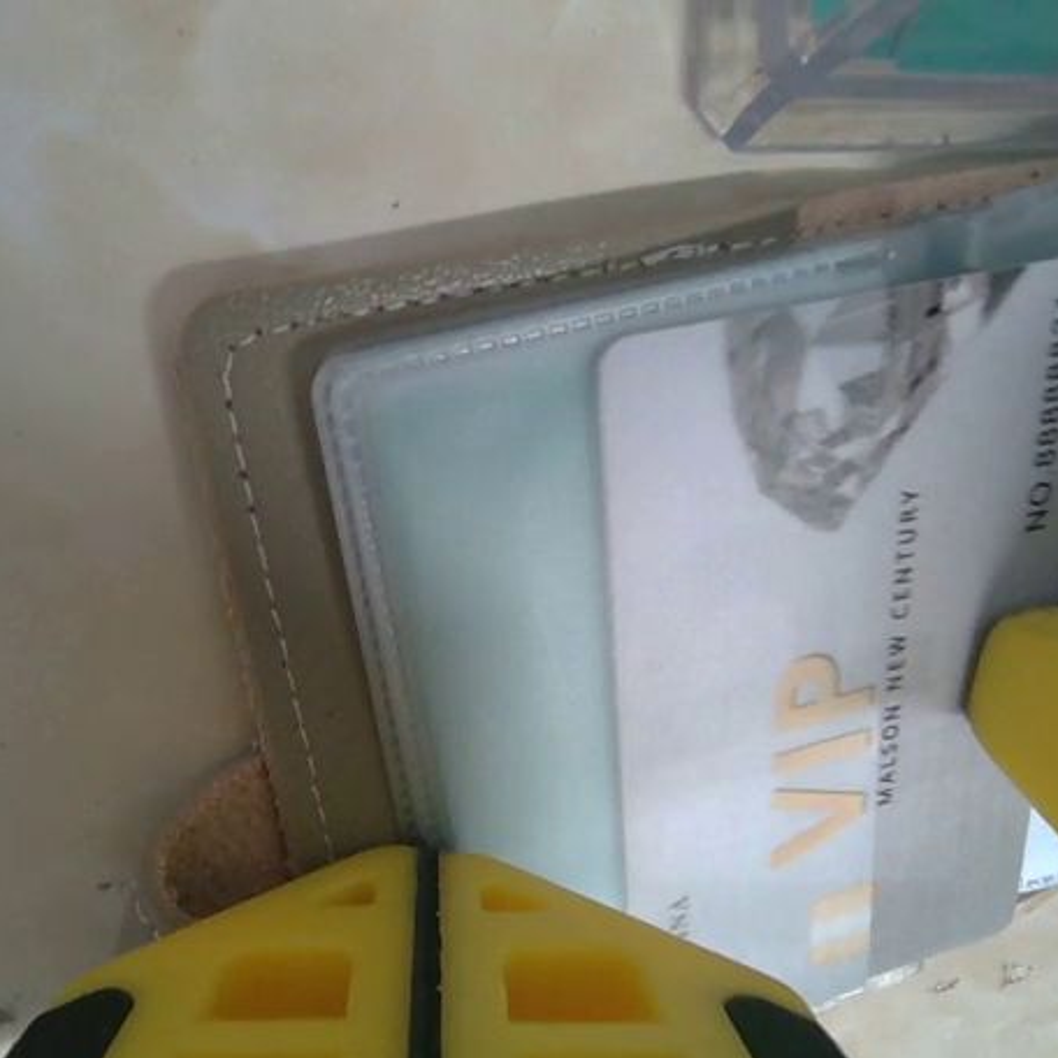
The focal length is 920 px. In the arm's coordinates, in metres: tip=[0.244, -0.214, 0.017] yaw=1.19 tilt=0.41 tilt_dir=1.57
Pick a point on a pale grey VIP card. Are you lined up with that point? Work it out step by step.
Pale grey VIP card: pixel (841, 476)
Spot straight below the gripper: (411, 870)
Offset right in the image ≈ 0.039 m
Offset up in the image ≈ 0.043 m
Image right, in the arm's axes = (cos(yaw), sin(yaw)) = (cos(1.19), sin(1.19)) = (0.372, 0.928)
Image up, in the arm's axes = (-sin(yaw), cos(yaw)) = (-0.928, 0.372)
Move = offset right × image right + offset up × image up = 0.039 × (0.372, 0.928) + 0.043 × (-0.928, 0.372) = (-0.025, 0.052) m
Goal = tip + move = (0.244, -0.214) + (-0.025, 0.052) = (0.219, -0.162) m
Distance to move = √((-0.025)² + 0.052²) = 0.058 m
Lined up (within 0.02 m)? 0.058 ≥ 0.02, so no
